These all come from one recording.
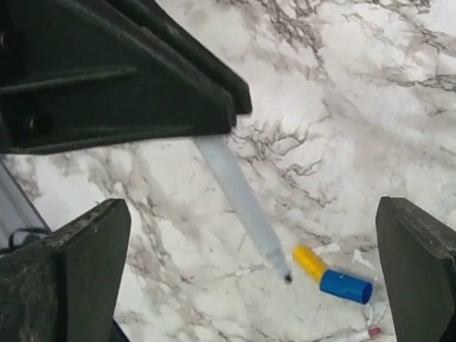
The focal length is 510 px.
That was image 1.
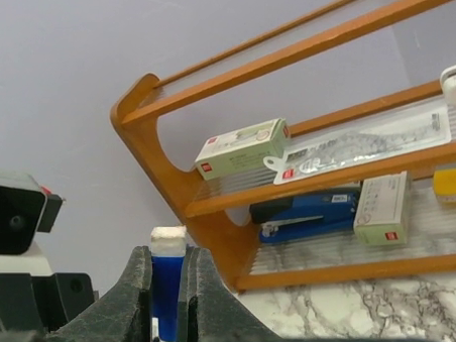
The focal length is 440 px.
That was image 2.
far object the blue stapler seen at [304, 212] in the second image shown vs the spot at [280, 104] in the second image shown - The spot at [280, 104] in the second image shown
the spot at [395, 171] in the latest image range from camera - 41 cm
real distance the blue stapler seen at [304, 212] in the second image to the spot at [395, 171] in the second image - 21 cm
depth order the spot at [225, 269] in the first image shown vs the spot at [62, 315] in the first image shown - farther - The spot at [225, 269] in the first image shown
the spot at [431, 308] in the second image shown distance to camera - 45 cm
